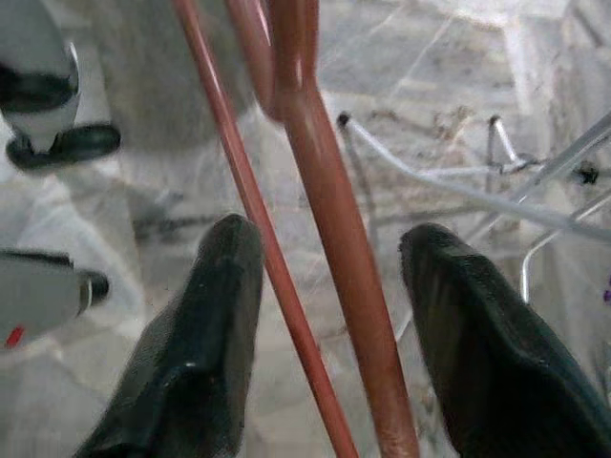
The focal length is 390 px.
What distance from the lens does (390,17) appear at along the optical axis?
104.0 centimetres

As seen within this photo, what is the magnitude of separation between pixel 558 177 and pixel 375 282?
2.221 feet

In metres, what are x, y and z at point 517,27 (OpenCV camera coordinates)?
(0.691, -0.642, 1.246)

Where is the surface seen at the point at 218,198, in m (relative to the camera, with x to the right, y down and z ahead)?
(-0.180, -0.055, 0.807)

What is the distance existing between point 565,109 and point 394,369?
5.002 ft

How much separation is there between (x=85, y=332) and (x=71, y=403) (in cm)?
11.8

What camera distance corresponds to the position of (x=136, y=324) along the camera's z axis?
73.0cm

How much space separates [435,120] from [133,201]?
796 millimetres

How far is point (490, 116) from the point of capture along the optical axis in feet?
3.748

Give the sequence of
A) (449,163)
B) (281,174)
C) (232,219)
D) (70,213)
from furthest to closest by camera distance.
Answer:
(449,163) → (281,174) → (70,213) → (232,219)

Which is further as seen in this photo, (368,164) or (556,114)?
(556,114)

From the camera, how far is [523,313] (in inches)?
2.52

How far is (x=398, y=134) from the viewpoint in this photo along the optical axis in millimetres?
1007

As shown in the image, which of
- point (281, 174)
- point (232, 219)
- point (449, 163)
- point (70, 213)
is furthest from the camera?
point (449, 163)

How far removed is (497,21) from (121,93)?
1.131 meters

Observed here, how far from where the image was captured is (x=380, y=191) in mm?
966

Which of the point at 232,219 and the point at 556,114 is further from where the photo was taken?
the point at 556,114

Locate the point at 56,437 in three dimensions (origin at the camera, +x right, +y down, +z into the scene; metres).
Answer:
(-0.419, 0.359, 0.657)

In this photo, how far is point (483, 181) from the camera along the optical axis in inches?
43.38

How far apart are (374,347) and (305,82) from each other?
0.224 feet

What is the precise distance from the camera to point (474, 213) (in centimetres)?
107.6

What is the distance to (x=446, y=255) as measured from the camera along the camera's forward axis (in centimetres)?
8.4

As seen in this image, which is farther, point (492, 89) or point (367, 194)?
point (492, 89)
